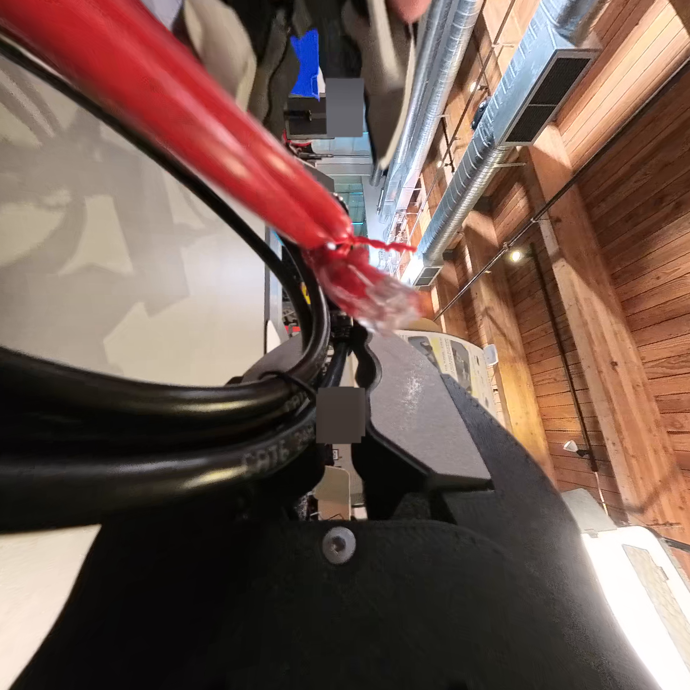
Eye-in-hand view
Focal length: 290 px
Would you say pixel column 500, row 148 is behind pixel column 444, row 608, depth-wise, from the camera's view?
Yes.
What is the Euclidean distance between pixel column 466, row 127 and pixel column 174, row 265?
The vector from pixel column 466, row 127 to pixel column 174, row 265 has a length of 18.2 ft.
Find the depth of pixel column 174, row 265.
The camera sees pixel column 174, row 265 at a depth of 0.6 ft.
